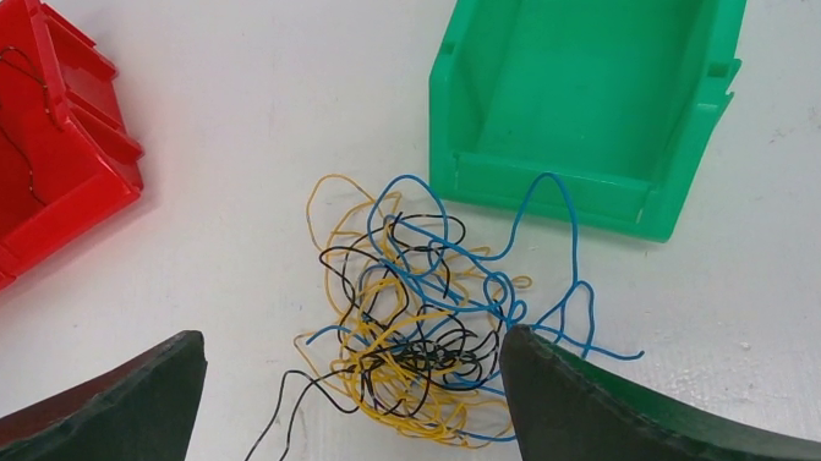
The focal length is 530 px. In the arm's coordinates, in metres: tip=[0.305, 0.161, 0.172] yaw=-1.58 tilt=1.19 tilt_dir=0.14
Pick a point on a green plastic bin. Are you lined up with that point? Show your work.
Green plastic bin: pixel (584, 70)
Where the gripper would land if lowered vertically: (453, 381)
Gap right in the picture ≈ 0.086 m
Gap up in the picture ≈ 0.176 m
Picture right, in the arm's axes = (cos(yaw), sin(yaw)) = (cos(-1.58), sin(-1.58)) = (-0.009, -1.000)
Picture up, in the arm's axes = (-sin(yaw), cos(yaw)) = (1.000, -0.009)
Move = gap right × picture right + gap up × picture up = 0.086 × (-0.009, -1.000) + 0.176 × (1.000, -0.009) = (0.175, -0.088) m
Goal = tip + move = (0.305, 0.161) + (0.175, -0.088) = (0.480, 0.073) m
Length of the move = √(0.175² + (-0.088)²) = 0.196 m
Lined up (within 0.02 m)? 0.196 ≥ 0.02, so no
